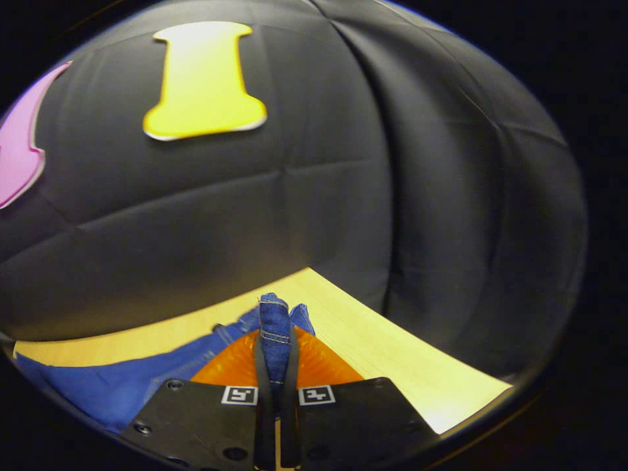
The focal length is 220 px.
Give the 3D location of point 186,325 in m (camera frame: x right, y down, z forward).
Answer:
(-0.216, 0.181, 0.286)

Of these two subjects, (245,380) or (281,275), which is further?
(281,275)

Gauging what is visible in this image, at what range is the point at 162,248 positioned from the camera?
0.799 feet

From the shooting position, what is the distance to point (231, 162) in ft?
0.890

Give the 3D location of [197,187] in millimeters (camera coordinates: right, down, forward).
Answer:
(-159, -79, 252)

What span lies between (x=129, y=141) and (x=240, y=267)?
11.37 inches

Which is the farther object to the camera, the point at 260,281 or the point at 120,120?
the point at 260,281

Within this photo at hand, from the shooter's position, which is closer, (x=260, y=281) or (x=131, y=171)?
(x=131, y=171)

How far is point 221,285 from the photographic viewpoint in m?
0.322

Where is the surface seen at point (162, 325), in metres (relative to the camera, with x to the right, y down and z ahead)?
(-0.270, 0.190, 0.276)

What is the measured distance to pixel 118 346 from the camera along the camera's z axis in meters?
0.207

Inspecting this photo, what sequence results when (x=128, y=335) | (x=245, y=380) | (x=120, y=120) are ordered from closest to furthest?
1. (x=245, y=380)
2. (x=120, y=120)
3. (x=128, y=335)

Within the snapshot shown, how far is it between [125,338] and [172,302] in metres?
0.159

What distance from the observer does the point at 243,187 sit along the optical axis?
0.295 metres

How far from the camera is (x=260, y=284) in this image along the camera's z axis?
0.374 meters

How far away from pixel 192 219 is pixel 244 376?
256mm

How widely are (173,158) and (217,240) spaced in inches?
6.11

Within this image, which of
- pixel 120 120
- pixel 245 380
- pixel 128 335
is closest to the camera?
pixel 245 380

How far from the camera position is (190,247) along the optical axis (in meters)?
0.271

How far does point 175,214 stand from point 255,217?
0.413 ft

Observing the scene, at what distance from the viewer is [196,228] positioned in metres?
0.268

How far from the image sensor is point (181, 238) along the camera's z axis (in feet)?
0.845

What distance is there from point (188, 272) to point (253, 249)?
115mm
